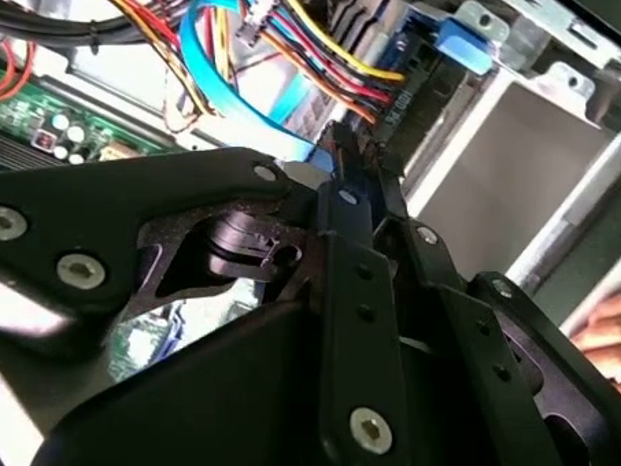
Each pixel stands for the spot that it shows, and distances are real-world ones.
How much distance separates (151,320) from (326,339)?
1.025 feet

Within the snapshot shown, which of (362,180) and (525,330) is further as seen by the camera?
(362,180)

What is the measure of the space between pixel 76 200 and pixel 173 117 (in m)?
0.23

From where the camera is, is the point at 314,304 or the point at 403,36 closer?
the point at 314,304

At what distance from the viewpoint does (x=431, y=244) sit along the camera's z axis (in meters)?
0.12

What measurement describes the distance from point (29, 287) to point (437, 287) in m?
0.07

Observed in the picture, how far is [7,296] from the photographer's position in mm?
65

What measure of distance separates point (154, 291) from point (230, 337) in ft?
0.08

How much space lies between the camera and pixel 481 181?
0.27 m

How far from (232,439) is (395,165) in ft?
0.33

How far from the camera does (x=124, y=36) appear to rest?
241mm

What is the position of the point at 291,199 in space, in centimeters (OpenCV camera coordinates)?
(-0.4, -0.7, 11.7)

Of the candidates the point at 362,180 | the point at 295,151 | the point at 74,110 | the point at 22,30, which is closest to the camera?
the point at 362,180

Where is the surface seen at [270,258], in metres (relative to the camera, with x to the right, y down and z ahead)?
(-0.008, 0.005, 0.113)

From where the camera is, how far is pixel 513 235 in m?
0.22

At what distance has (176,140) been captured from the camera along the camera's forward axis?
0.32 meters

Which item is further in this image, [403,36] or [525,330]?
[403,36]

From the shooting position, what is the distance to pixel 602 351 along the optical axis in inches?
15.45

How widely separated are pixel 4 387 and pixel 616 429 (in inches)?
3.59

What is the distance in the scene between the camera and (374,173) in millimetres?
145

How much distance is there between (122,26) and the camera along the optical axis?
239 mm

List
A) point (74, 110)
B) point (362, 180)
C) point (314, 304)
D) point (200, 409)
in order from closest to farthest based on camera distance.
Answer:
point (200, 409) < point (314, 304) < point (362, 180) < point (74, 110)

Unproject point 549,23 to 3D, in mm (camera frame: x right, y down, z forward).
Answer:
(66, -58, 144)
